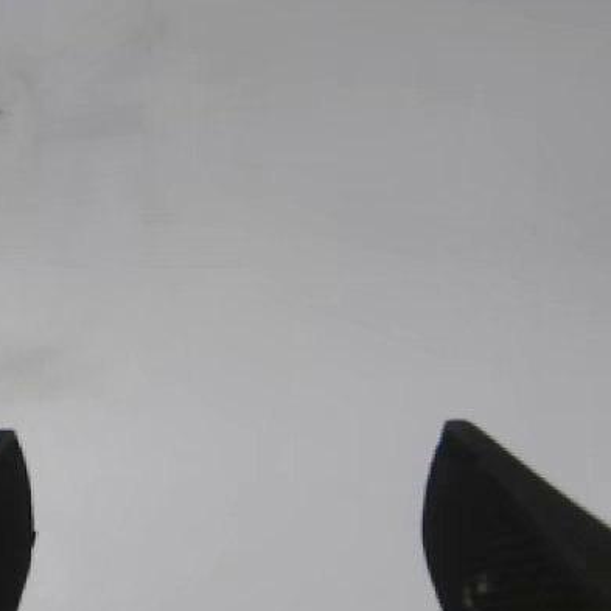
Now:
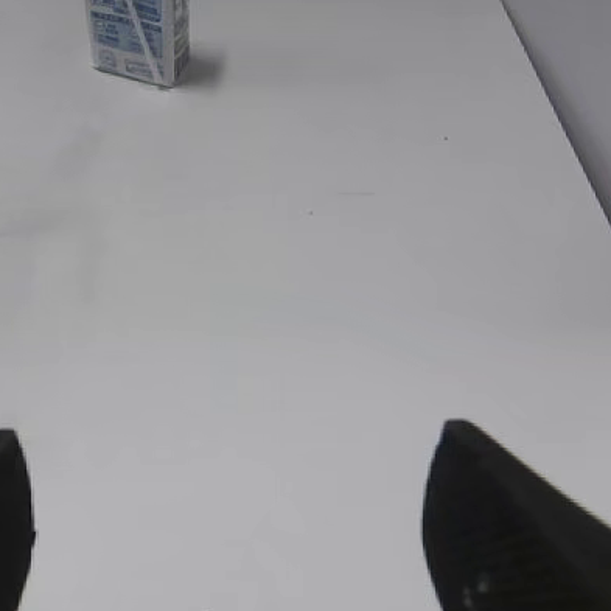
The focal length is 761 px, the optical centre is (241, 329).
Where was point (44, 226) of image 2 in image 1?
[101, 125]
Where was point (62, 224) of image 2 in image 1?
[121, 124]
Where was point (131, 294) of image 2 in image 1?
[193, 206]
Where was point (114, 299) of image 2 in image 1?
[175, 211]
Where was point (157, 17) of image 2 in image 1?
out of view
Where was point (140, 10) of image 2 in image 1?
out of view
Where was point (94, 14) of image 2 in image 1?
out of view
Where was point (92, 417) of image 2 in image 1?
[149, 339]
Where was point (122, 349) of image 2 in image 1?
[182, 266]
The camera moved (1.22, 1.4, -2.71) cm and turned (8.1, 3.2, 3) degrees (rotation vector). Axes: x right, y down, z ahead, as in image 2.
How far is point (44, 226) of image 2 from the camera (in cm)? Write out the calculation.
Match in image 1: (101, 125)
Lens distortion: small
Corrected for the turn = (101, 125) rotated by (-8.1, -3.2, -3) degrees = (53, 244)
Parallax in y = 244 - 226 = 18 px
Pixels from centre = 244 - 329 = -85 px
Depth = (focal length * move down - pixels from centre * move ahead) / parallax = (761 * 1.4 - (-85) * (-2.71)) / 18 = (1065.4 - 230.35) / 18 = 835.05 / 18 = 46.4 cm
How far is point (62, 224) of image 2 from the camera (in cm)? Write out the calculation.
Match in image 1: (121, 124)
Lens distortion: small
Corrected for the turn = (121, 124) rotated by (-8.1, -3.2, -3) degrees = (73, 242)
Parallax in y = 242 - 224 = 18 px
Pixels from centre = 242 - 329 = -87 px
Depth = (focal length * move down - pixels from centre * move ahead) / parallax = (761 * 1.4 - (-87) * (-2.71)) / 18 = (1065.4 - 235.77) / 18 = 829.63 / 18 = 46.1 cm
